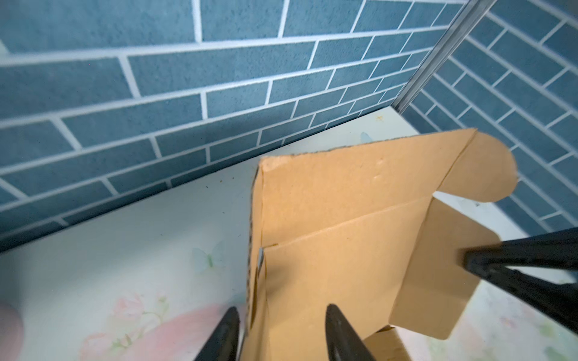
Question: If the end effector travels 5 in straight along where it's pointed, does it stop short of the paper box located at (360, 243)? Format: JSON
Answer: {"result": false}

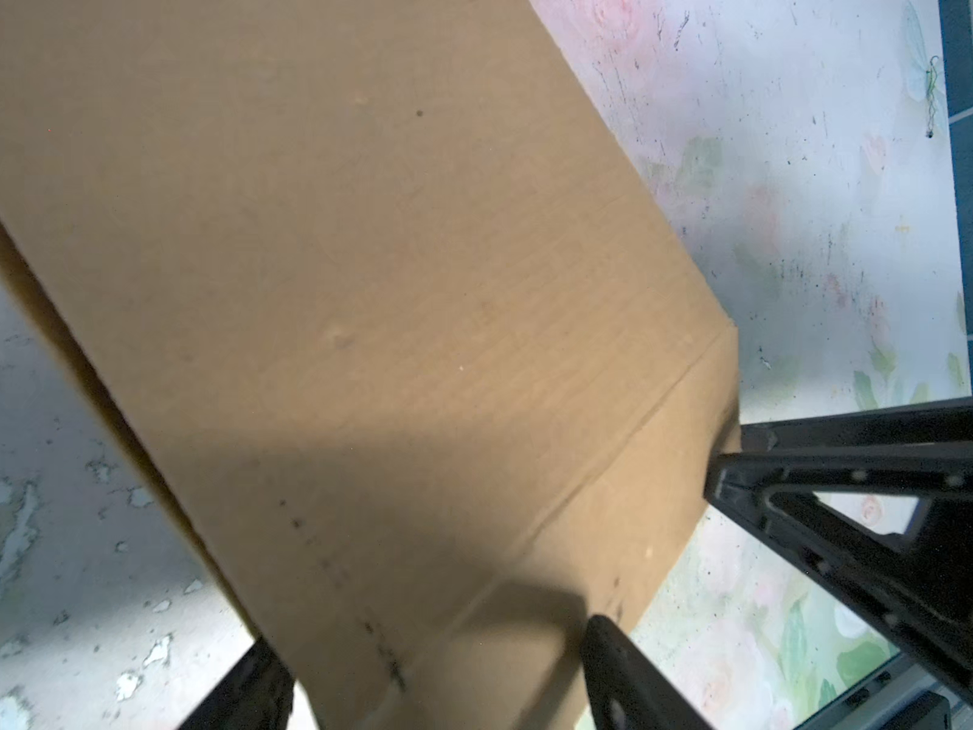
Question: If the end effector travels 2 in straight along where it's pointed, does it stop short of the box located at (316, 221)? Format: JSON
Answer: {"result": false}

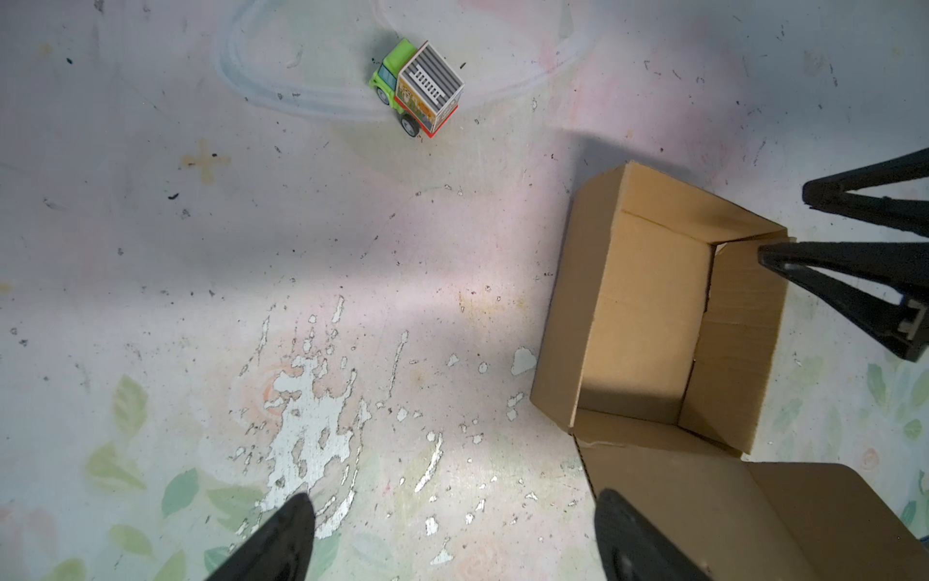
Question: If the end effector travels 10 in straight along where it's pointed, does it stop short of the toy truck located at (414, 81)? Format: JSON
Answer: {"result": false}

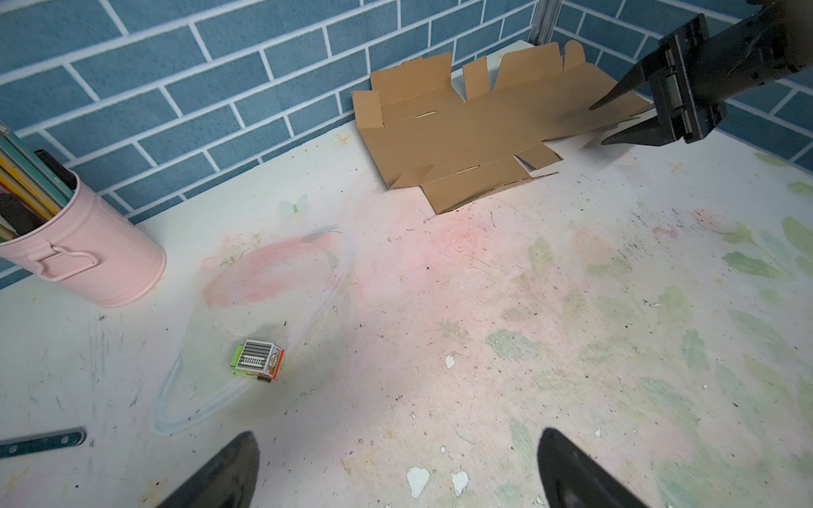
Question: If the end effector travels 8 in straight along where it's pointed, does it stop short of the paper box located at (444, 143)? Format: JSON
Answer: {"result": true}

